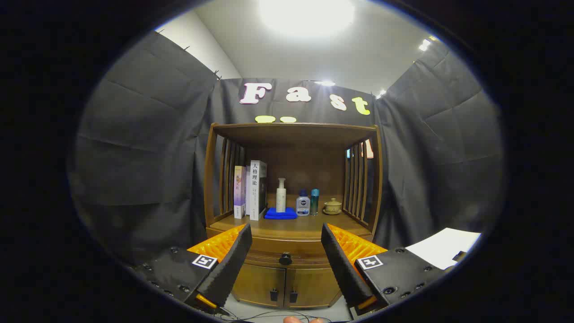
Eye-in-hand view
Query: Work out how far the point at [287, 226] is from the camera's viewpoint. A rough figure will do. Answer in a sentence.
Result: It's roughly 48 centimeters from the lens.
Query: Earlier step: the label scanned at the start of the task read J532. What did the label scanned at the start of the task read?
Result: The label read J532.
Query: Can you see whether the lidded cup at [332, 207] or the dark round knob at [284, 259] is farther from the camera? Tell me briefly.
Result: Probably the lidded cup.
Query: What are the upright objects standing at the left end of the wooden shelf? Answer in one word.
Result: Books
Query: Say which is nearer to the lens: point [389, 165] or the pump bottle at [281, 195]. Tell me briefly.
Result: Closer: the pump bottle at [281, 195]
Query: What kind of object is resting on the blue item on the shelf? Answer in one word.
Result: Bottle
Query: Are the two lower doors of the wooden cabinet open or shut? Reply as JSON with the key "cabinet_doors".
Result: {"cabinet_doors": "shut"}
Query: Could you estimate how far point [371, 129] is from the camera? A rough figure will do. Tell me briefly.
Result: Estimated at 42 centimeters.
